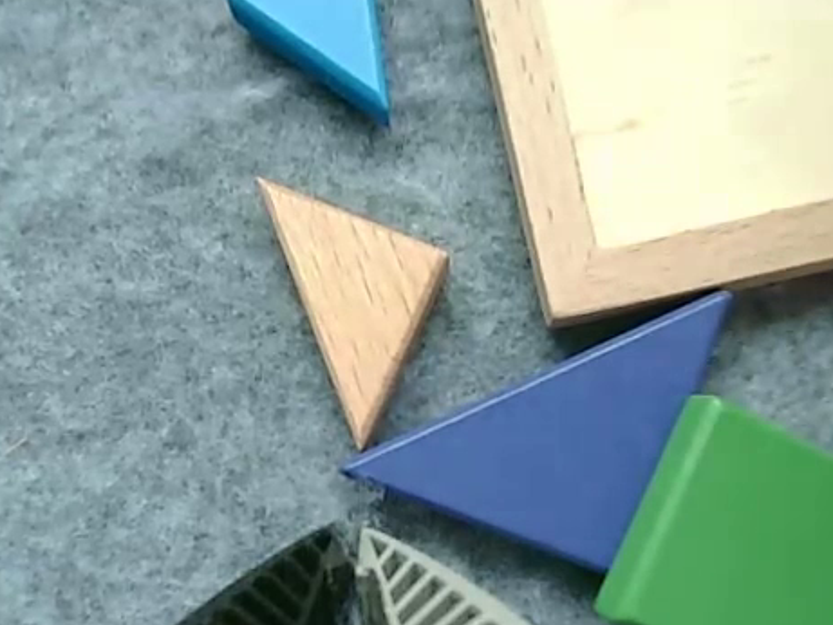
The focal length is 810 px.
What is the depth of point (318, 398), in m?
0.139
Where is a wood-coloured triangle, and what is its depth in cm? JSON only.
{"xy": [360, 298], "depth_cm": 13.2}
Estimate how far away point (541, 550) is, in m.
0.127
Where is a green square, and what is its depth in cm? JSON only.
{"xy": [747, 550], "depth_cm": 11.8}
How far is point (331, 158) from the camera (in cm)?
14.2
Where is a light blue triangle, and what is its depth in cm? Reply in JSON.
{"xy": [324, 35], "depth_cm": 13.6}
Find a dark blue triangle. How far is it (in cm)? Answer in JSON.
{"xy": [562, 445], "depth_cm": 12.6}
